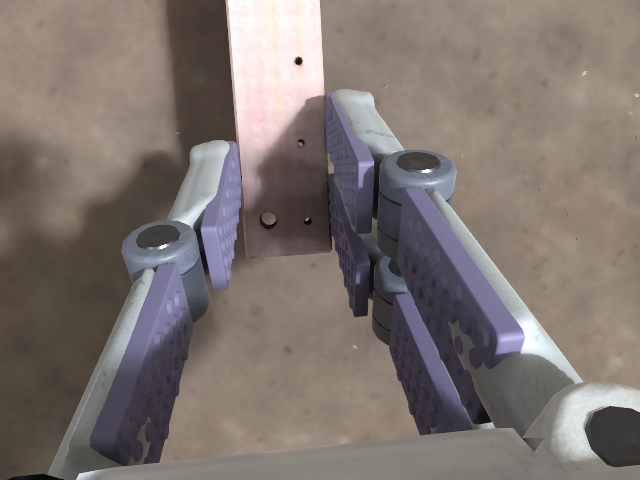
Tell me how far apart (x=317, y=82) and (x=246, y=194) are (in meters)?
0.041

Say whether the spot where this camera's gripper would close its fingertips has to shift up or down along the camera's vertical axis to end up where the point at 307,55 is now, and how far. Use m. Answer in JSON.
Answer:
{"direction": "up", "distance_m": 0.043}

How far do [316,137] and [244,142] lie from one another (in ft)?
0.073

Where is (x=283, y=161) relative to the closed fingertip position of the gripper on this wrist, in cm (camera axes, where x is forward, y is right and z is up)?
(1.4, -0.2, 1.1)

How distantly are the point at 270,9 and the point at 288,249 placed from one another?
0.239 feet

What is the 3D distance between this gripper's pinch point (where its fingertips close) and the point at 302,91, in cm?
3.5

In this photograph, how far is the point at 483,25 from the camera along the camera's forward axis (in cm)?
21.2

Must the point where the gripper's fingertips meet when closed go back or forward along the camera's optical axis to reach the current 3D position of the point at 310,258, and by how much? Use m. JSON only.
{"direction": "forward", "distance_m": 0.092}

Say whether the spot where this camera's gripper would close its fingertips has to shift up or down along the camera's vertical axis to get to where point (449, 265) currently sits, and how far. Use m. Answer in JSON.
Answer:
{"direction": "down", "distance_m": 0.017}

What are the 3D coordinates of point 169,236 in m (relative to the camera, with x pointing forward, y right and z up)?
(0.094, -0.031, 0.001)

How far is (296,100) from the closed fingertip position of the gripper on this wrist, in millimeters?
32

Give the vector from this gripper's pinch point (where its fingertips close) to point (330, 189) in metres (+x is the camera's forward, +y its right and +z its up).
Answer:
(0.016, 0.013, 0.003)

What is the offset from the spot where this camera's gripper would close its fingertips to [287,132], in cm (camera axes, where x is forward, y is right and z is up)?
(1.3, 0.0, 2.0)

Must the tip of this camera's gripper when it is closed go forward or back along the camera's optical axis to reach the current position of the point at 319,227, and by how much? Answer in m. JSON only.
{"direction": "forward", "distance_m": 0.018}

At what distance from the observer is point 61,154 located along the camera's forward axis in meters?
0.206

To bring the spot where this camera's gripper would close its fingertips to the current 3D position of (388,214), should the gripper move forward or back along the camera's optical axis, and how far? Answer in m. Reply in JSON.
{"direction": "back", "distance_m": 0.037}

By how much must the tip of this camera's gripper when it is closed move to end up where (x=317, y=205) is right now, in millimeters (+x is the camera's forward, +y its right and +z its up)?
(17, 9, -2)

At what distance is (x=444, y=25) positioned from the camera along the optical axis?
211 mm

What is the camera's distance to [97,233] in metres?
0.213

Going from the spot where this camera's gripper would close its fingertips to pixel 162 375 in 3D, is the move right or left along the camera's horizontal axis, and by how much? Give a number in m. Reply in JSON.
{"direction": "left", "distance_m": 0.017}
